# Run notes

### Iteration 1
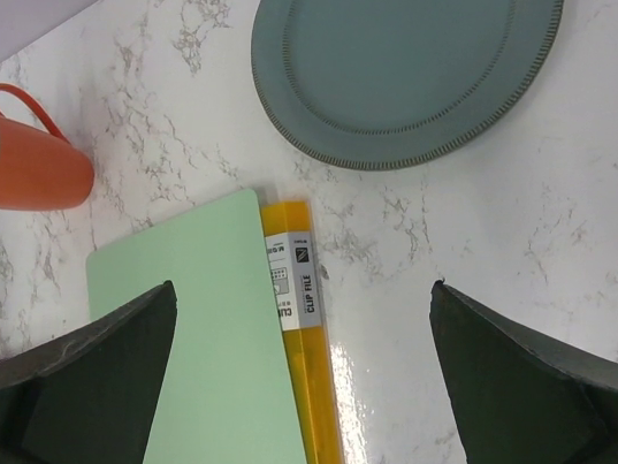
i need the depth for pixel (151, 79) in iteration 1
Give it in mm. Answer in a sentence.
Pixel (151, 79) in iteration 1 has a depth from the camera of 435 mm.


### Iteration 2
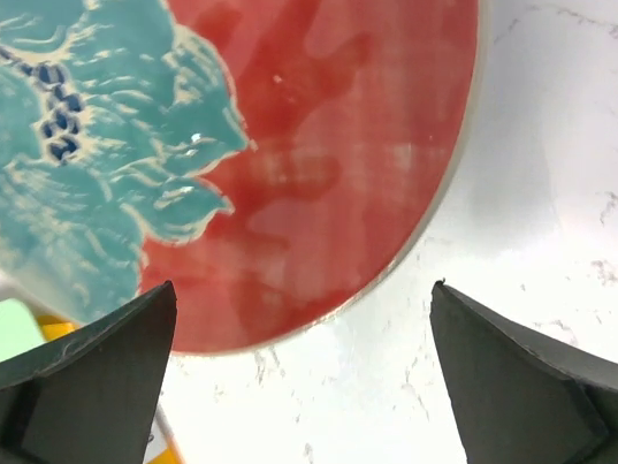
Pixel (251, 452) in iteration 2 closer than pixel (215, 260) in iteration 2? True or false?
false

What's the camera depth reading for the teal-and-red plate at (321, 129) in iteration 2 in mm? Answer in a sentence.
The depth of the teal-and-red plate at (321, 129) in iteration 2 is 140 mm.

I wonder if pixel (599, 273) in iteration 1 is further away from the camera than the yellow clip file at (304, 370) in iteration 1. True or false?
false

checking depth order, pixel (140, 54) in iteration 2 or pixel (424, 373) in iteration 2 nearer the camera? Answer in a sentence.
The nearer to the camera, of pixel (140, 54) in iteration 2 and pixel (424, 373) in iteration 2, is pixel (140, 54) in iteration 2.

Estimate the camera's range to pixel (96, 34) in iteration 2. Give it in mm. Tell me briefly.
Pixel (96, 34) in iteration 2 sits 155 mm from the camera.

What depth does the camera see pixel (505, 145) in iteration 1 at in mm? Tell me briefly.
Pixel (505, 145) in iteration 1 sits 292 mm from the camera.

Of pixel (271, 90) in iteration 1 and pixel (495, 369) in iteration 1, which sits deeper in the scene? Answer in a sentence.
Between pixel (271, 90) in iteration 1 and pixel (495, 369) in iteration 1, the one lying at greater depth is pixel (271, 90) in iteration 1.

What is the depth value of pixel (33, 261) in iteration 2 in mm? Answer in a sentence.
The image puts pixel (33, 261) in iteration 2 at a depth of 182 mm.

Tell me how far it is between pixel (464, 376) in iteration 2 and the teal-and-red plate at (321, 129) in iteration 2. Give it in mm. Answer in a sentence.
The direct distance between pixel (464, 376) in iteration 2 and the teal-and-red plate at (321, 129) in iteration 2 works out to 82 mm.

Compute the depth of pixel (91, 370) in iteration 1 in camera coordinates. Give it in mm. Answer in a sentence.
Pixel (91, 370) in iteration 1 has a depth from the camera of 91 mm.

